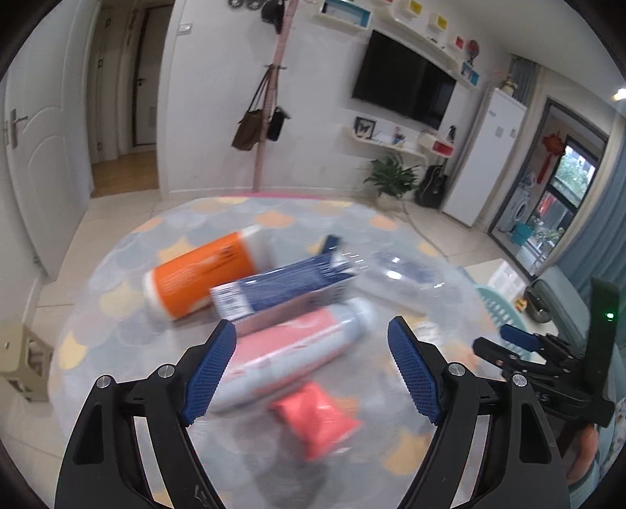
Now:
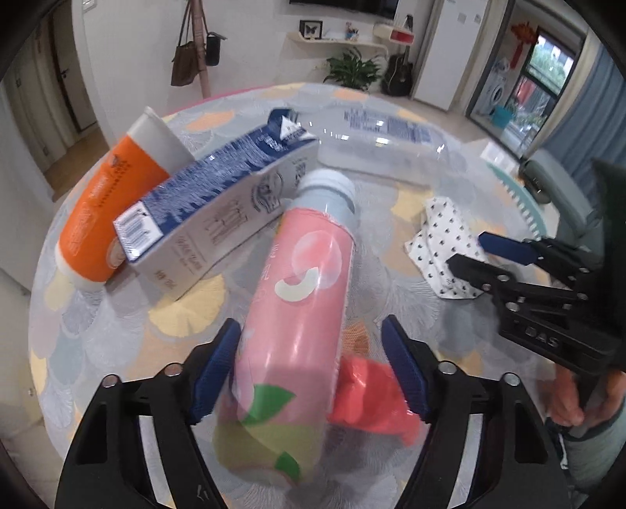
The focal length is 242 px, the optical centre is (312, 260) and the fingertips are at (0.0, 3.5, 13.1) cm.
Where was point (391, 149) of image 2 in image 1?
[404, 284]
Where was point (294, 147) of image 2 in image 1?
[339, 279]
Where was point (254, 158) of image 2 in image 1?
[313, 279]
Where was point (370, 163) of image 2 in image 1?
[388, 291]
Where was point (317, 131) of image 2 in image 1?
[355, 264]
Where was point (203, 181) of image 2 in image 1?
[280, 286]
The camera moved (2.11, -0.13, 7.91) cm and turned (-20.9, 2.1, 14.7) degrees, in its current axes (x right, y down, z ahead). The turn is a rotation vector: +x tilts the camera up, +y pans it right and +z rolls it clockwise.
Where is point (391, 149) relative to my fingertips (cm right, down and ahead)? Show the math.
In image 1: (404, 284)
Lens distortion: too large to triangulate
Depth by eye ≈ 17.1 cm
Right of the camera ≈ 6.3 cm
Down from the camera ≈ -8.8 cm
Offset = (right, down, depth) - fingertips = (6.3, -8.8, 17.1) - (0.0, 3.5, 13.1) = (6.3, -12.3, 4.0) cm
Between the fingers? no
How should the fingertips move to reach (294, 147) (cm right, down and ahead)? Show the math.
In image 1: (339, 279)
Lens distortion: too large to triangulate
Depth by eye ≈ 13.3 cm
Right of the camera ≈ -1.1 cm
Down from the camera ≈ -6.7 cm
Offset = (right, down, depth) - fingertips = (-1.1, -6.7, 13.3) - (0.0, 3.5, 13.1) = (-1.1, -10.2, 0.2) cm
Between the fingers? no
